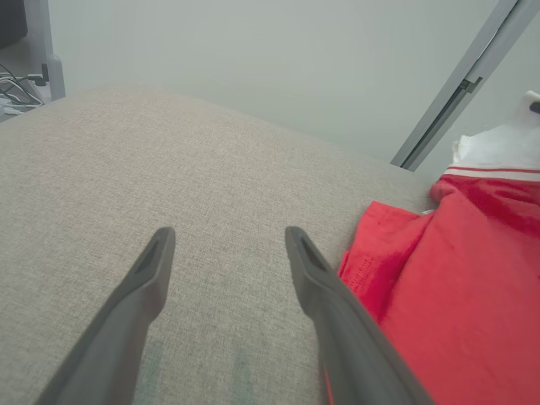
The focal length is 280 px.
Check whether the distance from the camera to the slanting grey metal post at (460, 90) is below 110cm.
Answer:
Yes.
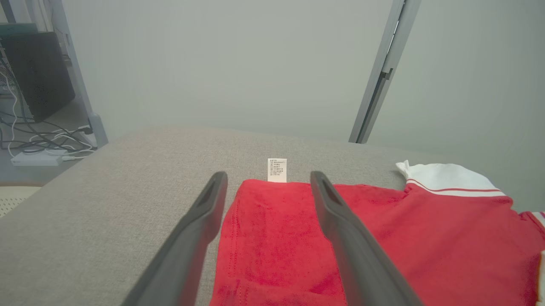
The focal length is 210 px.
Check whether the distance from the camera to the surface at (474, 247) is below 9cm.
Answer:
No.
